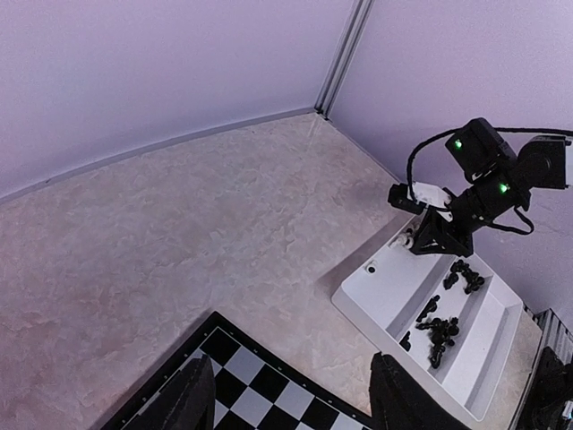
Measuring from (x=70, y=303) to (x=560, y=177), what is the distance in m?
0.57

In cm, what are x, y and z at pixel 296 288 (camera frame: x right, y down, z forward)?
(1.2, 9.3, 39.6)

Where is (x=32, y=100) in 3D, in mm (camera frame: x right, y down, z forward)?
(-351, -158, 316)

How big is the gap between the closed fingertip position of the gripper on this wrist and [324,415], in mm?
244

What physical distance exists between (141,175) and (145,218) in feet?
0.29

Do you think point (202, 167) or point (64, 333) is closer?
point (64, 333)

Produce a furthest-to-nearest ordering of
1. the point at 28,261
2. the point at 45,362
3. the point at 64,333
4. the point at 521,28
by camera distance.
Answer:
the point at 521,28 → the point at 28,261 → the point at 64,333 → the point at 45,362

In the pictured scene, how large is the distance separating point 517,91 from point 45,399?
2.665 feet

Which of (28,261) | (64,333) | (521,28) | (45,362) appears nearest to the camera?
(45,362)

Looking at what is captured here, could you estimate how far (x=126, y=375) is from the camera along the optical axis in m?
0.27

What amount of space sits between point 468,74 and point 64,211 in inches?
28.36

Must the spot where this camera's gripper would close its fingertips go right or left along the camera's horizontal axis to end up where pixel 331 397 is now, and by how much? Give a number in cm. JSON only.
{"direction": "right", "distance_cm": 4.6}

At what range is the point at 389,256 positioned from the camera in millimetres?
472

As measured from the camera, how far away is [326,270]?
1.409 feet

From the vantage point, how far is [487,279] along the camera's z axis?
0.47 metres

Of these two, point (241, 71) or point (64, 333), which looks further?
point (241, 71)

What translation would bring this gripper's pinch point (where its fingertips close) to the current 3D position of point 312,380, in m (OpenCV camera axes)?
(0.026, 0.132, 0.225)

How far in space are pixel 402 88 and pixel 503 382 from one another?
1.956 ft

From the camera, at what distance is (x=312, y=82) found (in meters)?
0.71

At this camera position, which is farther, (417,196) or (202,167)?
(202,167)

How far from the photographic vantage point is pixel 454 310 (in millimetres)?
433

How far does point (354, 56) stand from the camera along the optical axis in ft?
2.20

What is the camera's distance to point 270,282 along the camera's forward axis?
0.39 m

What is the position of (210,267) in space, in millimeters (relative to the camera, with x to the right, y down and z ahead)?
(-95, 64, 383)

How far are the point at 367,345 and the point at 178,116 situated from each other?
48.0cm

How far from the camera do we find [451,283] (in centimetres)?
45.9

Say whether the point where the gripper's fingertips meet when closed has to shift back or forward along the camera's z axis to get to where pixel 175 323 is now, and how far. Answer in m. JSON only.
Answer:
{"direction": "forward", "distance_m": 0.227}
